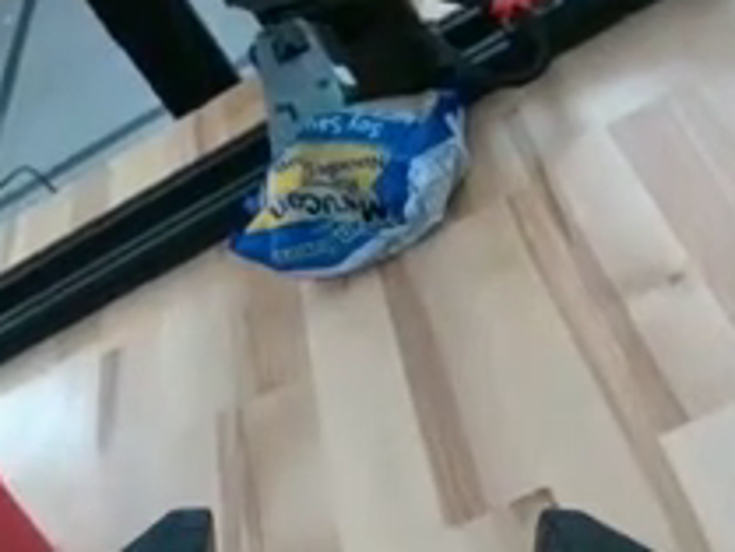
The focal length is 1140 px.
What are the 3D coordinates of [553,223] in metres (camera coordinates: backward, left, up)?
(-0.553, -0.087, 0.024)

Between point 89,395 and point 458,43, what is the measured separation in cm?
30.1

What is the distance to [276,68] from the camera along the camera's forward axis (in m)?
0.753

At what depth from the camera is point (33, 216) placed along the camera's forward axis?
2.738 feet

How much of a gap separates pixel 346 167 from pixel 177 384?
14.7 cm

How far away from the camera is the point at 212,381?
593mm

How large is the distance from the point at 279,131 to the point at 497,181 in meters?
0.166

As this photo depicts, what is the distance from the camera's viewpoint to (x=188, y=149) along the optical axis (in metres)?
0.785

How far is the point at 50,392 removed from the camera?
26.06 inches

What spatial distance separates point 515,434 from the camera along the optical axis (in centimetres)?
46.7

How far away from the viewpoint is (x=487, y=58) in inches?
25.78

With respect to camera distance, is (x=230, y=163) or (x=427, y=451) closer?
(x=427, y=451)

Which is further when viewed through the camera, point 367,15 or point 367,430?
point 367,15

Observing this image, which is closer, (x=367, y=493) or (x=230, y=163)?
(x=367, y=493)

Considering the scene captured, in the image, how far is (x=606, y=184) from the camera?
1.816 ft

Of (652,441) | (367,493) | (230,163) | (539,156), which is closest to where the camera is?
(652,441)

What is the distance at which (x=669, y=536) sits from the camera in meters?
0.399

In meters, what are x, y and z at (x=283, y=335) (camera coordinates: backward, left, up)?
(-0.592, 0.045, -0.032)

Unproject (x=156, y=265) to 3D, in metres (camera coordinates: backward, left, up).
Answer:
(-0.696, 0.131, 0.006)

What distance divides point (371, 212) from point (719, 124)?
17.1cm

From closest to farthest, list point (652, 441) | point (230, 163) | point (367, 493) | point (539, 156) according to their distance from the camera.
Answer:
1. point (652, 441)
2. point (367, 493)
3. point (539, 156)
4. point (230, 163)

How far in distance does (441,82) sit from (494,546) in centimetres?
30.8

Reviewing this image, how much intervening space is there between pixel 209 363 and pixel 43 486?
0.369 feet
